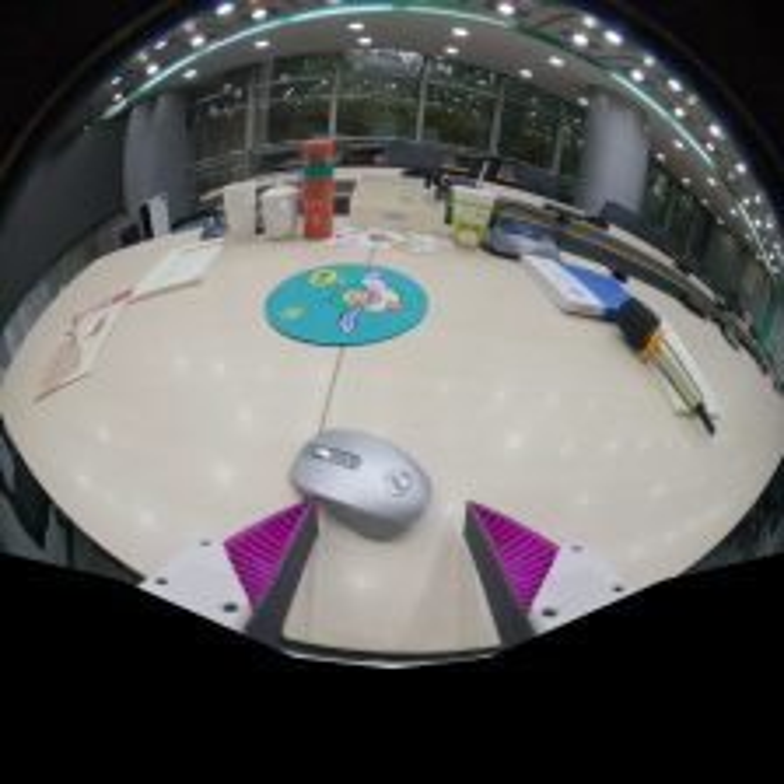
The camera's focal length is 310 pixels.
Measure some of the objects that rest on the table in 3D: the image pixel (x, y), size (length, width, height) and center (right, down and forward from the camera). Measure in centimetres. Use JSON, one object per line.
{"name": "silver computer mouse", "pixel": [365, 481], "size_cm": [8.7, 5.5, 3.4], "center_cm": [-2.1, 6.3, 19.8]}

